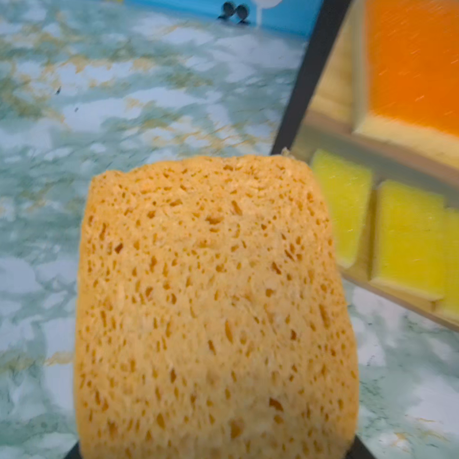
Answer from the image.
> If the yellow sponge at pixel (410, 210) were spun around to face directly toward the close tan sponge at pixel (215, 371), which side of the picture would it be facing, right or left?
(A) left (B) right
A
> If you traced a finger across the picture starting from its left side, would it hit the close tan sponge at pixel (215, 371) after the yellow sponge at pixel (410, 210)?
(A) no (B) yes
A
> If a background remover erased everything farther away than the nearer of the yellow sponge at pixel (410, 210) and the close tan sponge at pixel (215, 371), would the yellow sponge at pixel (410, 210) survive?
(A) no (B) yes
A
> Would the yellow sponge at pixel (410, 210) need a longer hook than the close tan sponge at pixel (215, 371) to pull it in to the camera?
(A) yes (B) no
A
